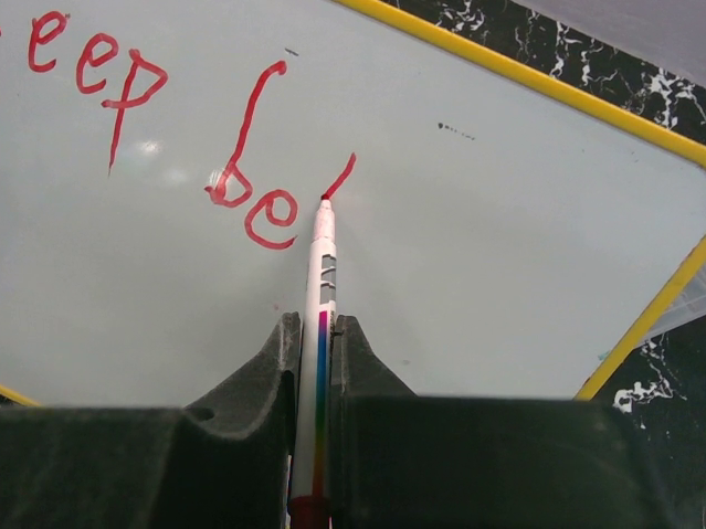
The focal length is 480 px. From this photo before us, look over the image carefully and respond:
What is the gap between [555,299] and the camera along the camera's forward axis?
19.9 cm

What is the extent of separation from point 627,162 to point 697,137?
48.6 cm

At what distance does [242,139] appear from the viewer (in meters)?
0.199

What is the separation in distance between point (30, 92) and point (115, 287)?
96mm

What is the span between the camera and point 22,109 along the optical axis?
214 millimetres

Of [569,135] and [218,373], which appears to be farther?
[218,373]

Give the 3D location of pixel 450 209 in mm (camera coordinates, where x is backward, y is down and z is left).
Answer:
(-193, -22, -39)

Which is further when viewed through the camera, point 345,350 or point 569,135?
point 569,135

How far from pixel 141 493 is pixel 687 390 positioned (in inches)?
19.21

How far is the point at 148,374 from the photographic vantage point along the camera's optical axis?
255 mm

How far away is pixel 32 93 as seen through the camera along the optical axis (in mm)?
210

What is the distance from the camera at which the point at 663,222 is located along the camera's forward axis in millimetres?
179

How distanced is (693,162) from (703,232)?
1.06 inches

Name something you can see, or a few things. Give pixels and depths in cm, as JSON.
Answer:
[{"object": "red marker", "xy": [323, 254], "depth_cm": 16.7}]

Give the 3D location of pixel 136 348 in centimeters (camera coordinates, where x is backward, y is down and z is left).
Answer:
(-25.0, 4.4, 11.5)

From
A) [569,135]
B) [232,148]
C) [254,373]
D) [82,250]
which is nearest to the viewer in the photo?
[254,373]

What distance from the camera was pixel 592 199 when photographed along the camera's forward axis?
0.595 ft

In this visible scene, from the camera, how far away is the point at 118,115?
20.6 cm
